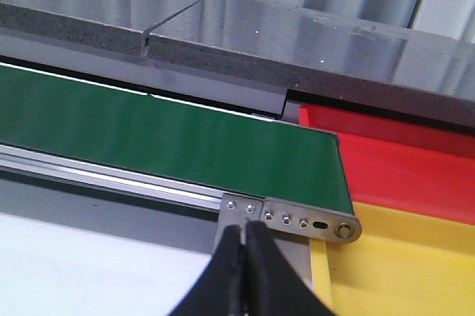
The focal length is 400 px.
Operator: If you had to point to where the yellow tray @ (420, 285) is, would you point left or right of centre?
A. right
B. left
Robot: A
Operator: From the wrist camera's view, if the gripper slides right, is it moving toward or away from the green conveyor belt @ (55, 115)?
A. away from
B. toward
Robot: A
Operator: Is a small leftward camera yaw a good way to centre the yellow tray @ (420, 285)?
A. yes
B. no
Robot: B
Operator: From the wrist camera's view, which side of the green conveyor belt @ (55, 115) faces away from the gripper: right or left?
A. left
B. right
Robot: A
